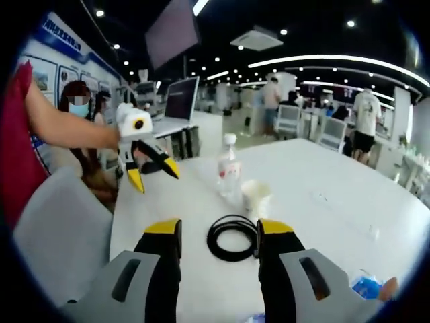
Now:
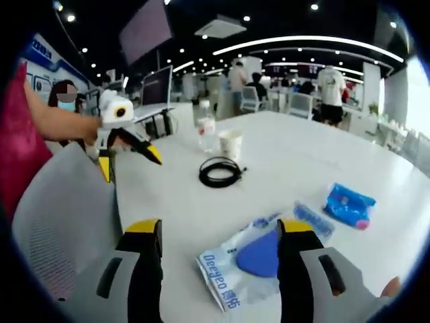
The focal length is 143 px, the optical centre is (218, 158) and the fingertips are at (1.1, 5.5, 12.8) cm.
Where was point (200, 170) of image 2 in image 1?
[211, 229]
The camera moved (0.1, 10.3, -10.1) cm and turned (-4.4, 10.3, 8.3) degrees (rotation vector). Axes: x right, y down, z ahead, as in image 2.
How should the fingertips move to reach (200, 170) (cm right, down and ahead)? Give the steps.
Same point in image 1: (211, 229)
Lens distortion: too large to triangulate
Depth by eye ≈ 37.9 cm
Right of the camera = (x − centre x) × depth ÷ focal length = (200 − 218) × 37.9 ÷ 143 = -4.8 cm
Down from the camera = (y − centre y) × depth ÷ focal length = (170 − 158) × 37.9 ÷ 143 = 3.2 cm
Offset = (right, down, depth) − fingertips = (-4.8, 3.2, 37.9) − (1.1, 5.5, 12.8) = (-5.9, -2.3, 25.1) cm
If I closed now, would that point be between the fingertips? no
